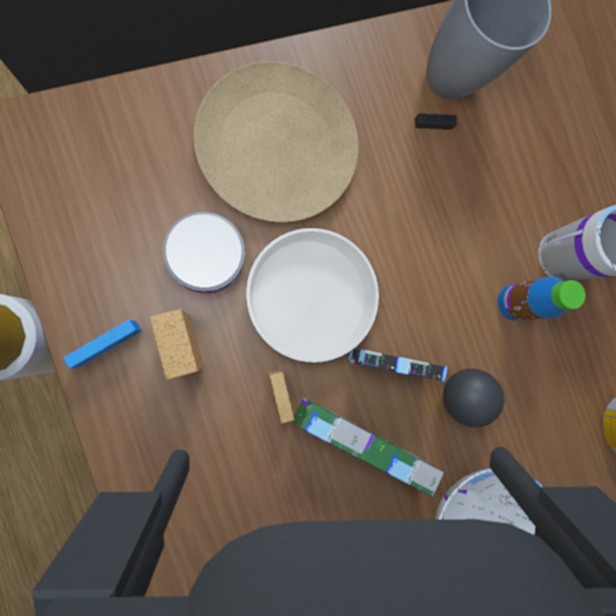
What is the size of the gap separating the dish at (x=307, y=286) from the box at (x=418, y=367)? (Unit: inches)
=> 0.2
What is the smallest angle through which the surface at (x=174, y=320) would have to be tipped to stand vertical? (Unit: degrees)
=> 90
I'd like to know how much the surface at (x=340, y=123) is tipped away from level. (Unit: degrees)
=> 28
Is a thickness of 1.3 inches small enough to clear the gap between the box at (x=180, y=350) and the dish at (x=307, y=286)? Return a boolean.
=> true
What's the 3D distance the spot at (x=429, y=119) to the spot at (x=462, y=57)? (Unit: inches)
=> 3.2
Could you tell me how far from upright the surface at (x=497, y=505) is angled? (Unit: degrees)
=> 36
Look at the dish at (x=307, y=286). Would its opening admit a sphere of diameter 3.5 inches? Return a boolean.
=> true
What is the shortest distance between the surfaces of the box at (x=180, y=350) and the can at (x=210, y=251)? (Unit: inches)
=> 1.0
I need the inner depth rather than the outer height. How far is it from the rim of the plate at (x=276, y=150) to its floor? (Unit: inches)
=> 0.6
